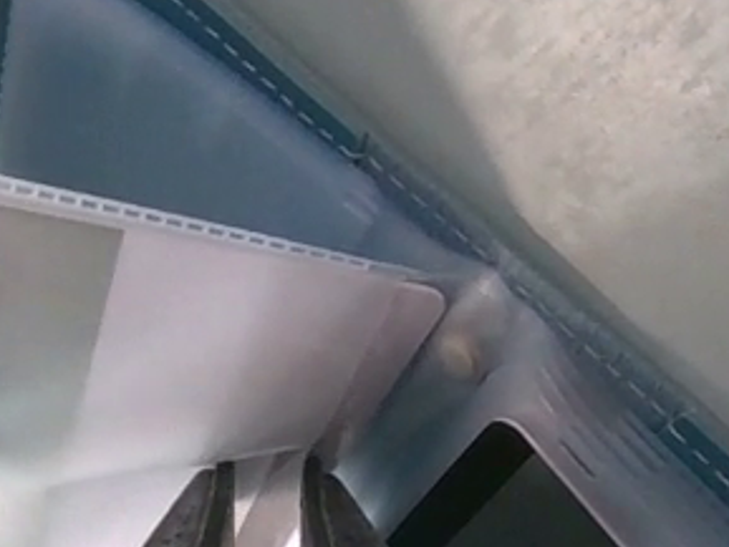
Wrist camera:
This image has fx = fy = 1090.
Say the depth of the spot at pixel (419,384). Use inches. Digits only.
4.9

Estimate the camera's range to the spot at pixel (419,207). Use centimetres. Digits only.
11.7

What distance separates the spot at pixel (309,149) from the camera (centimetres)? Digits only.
11.9

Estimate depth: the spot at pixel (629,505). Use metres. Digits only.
0.108

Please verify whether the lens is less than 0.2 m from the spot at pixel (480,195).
Yes

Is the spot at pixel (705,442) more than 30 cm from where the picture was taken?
No

